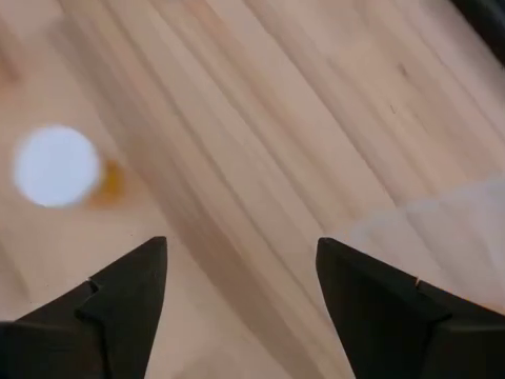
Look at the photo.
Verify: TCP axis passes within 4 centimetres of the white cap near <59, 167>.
Nope.
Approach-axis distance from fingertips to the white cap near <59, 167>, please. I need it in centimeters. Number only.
8.2
